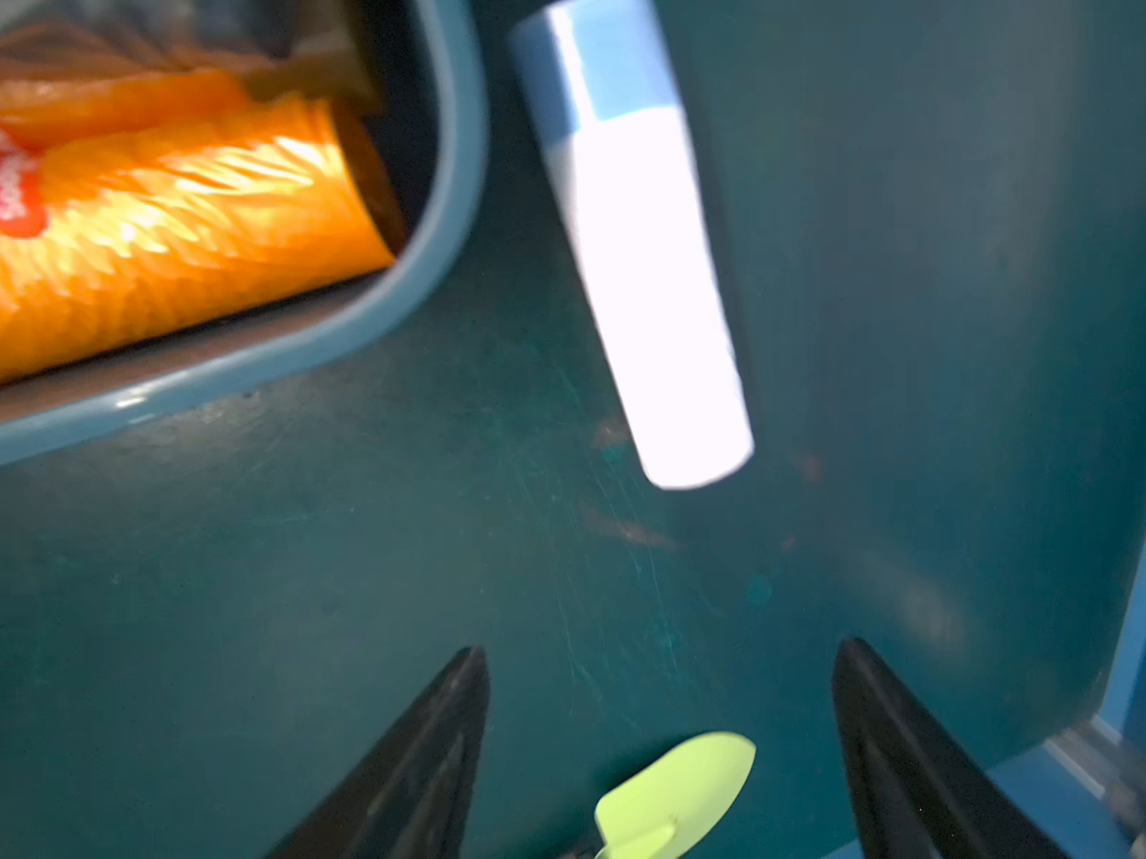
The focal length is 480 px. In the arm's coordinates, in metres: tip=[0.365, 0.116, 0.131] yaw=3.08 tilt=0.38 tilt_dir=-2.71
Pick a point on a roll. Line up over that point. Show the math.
Roll: pixel (639, 260)
Where the gripper would land: (557, 456)
Offset right in the image: about 0.022 m
Offset up in the image: about 0.075 m
Image right, in the arm's axes = (cos(yaw), sin(yaw)) = (cos(3.08), sin(3.08)) = (-0.998, 0.062)
Image up, in the arm's axes = (-sin(yaw), cos(yaw)) = (-0.062, -0.998)
Move = offset right * image right + offset up * image up = 0.022 * (-0.998, 0.062) + 0.075 * (-0.062, -0.998) = (-0.027, -0.073) m
Goal = tip + move = (0.365, 0.116) + (-0.027, -0.073) = (0.338, 0.043) m
Distance to move = sqrt((-0.027)^2 + (-0.073)^2) = 0.078 m
Lined up before the move (within 0.02 m)? 0.078 >= 0.02, so no
